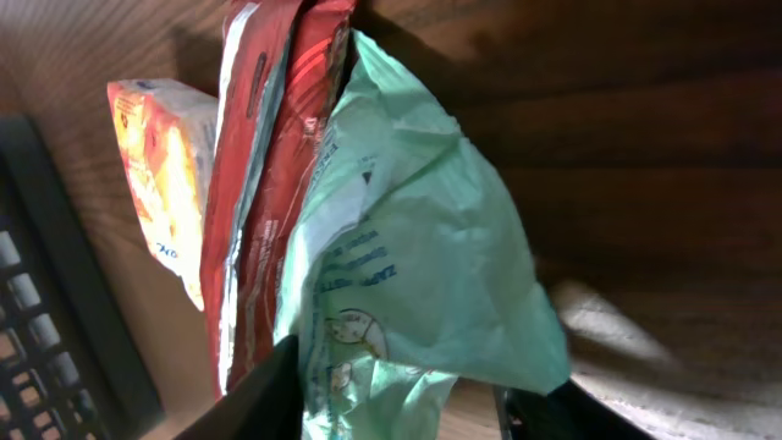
**my fingertips and the green packet seen at <413, 301>: how far apart?
[a] 25 mm
[b] 36 mm**
b

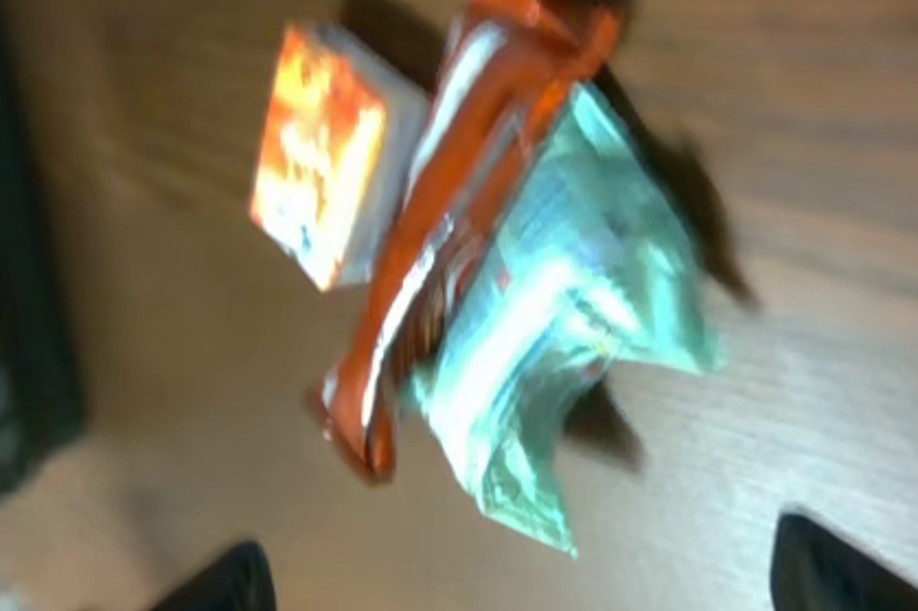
**my fingertips and the green packet seen at <579, 303>: how far apart?
[a] 57 mm
[b] 93 mm**
b

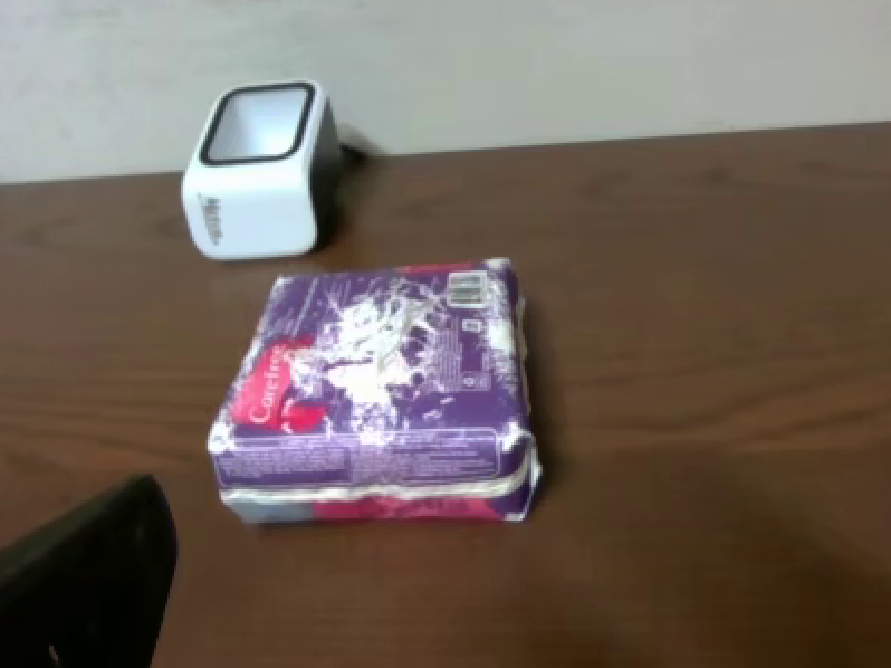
**my fingertips and the white barcode scanner seen at <266, 164>: how far apart?
[a] 420 mm
[b] 600 mm**
a

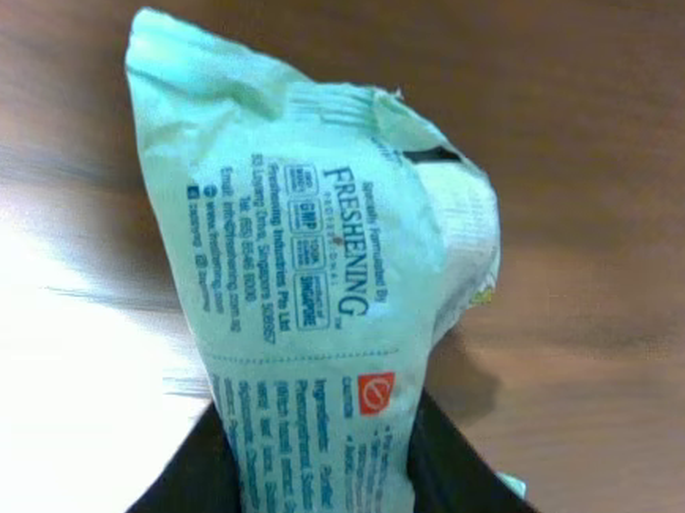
**my fingertips and the packet seen at <325, 207>: how far apart?
[a] 46 mm
[b] 13 mm
[c] 19 mm
[d] 30 mm**
a

